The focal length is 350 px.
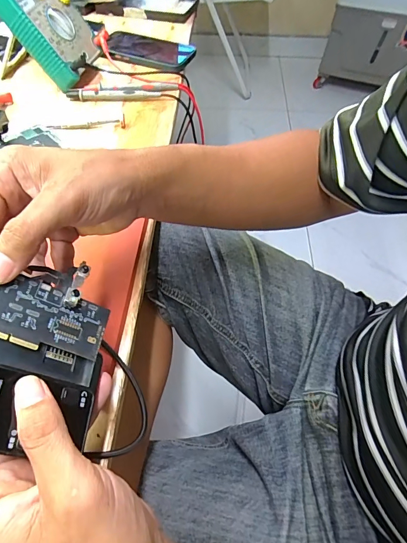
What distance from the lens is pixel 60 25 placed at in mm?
450

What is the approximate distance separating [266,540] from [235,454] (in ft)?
0.339

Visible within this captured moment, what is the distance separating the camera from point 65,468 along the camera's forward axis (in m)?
0.140

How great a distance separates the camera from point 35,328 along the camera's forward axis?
0.185 metres

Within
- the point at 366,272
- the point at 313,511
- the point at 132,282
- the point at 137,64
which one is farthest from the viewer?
the point at 366,272

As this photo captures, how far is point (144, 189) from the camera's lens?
0.763 ft

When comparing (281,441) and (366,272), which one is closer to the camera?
(281,441)

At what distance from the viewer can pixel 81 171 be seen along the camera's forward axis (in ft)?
0.644

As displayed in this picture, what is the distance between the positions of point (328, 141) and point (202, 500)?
374 millimetres

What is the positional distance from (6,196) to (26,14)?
1.162 feet

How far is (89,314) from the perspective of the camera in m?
0.207

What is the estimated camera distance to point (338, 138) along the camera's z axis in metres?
0.337

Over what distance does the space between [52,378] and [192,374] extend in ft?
2.671

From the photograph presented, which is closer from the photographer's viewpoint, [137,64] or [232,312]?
[232,312]

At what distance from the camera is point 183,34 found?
0.653 m

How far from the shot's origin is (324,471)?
35.4 cm

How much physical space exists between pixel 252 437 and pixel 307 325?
14.7 cm

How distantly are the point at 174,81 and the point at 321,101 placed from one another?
169.9 cm

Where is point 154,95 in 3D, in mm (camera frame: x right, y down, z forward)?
(-74, -239, 483)

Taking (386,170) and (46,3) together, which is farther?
(46,3)

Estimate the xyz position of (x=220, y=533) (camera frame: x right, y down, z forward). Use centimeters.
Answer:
(1.2, 25.9, 34.5)

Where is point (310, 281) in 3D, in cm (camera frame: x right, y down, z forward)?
(12.3, 1.5, 46.6)

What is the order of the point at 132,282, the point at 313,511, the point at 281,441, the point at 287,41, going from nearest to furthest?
the point at 132,282 < the point at 313,511 < the point at 281,441 < the point at 287,41
